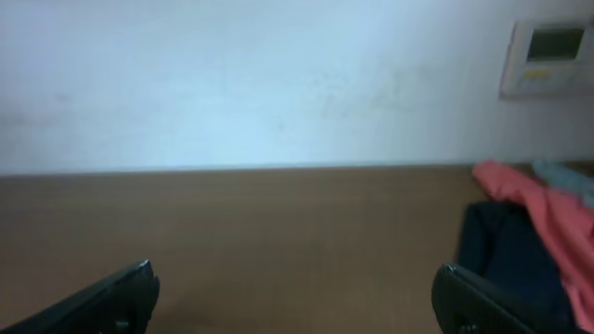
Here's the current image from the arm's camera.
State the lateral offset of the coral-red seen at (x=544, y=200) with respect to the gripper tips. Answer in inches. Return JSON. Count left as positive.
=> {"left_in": -12.8}
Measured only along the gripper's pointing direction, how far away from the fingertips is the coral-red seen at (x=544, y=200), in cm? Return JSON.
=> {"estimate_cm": 26.5}
